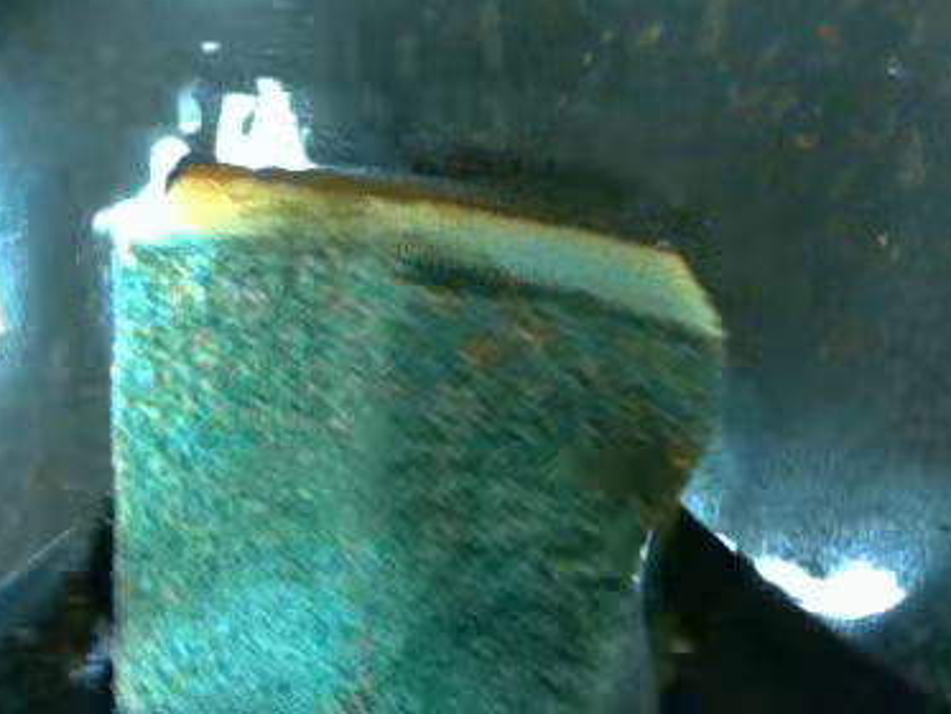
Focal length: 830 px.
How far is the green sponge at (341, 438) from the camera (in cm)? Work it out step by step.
Actual size ≈ 5.7 cm
Edge pixels: (113, 438), (710, 438)
Size in pixels = 710 − 113 = 597 px
Depth = focal length × actual size ÷ size in pixels = 830 × 5.7 ÷ 597 = 7.9 cm
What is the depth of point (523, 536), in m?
0.080
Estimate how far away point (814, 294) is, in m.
0.101
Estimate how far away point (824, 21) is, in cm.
9.2
